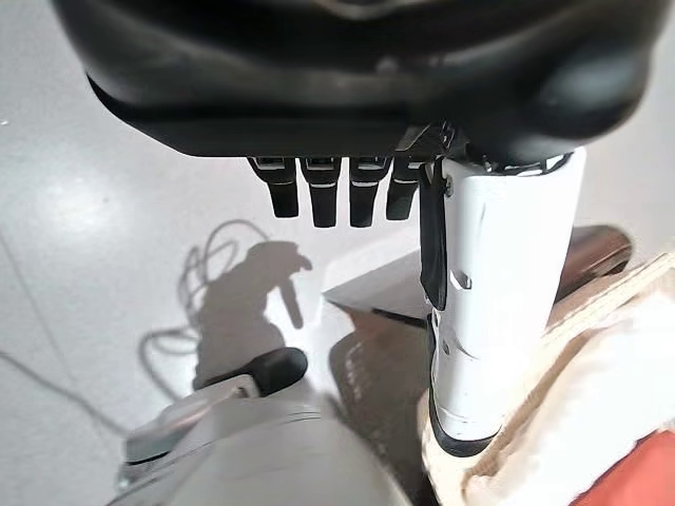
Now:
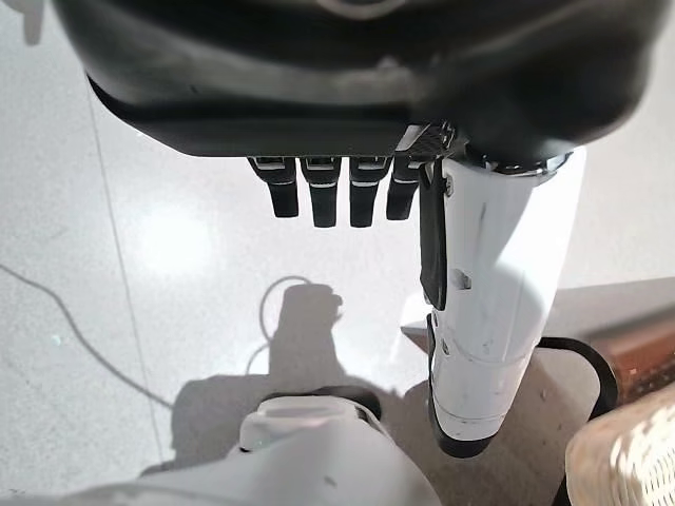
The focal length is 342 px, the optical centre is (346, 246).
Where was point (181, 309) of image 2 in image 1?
[99, 312]
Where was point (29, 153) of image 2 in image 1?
out of view
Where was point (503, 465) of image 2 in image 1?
[415, 390]
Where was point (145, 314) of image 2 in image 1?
[59, 324]
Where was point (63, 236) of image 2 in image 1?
out of view
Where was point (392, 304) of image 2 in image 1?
[312, 273]
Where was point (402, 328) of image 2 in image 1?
[323, 293]
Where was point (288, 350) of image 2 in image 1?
[218, 333]
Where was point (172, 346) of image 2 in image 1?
[97, 349]
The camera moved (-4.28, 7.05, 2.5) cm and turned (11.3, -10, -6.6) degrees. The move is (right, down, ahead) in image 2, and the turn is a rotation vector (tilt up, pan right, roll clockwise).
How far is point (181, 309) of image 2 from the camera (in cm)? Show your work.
Same point in image 1: (99, 312)
Lens distortion: small
Corrected for the turn = (99, 312) rotated by (-11.3, 10, 6.6) degrees = (162, 350)
Parallax in y = 350 − 309 = 41 px
Pixels from centre = 350 − 246 = 104 px
Depth = (focal length × move down − pixels from centre × move ahead) / parallax = (342 × 7.05 − 104 × 2.5) / 41 = (2411.1 − 260) / 41 = 2151.1 / 41 = 52.5 cm
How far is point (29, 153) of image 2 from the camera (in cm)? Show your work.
Same point in image 1: out of view, so can't triangulate
Depth by eye ≈ 56.8 cm
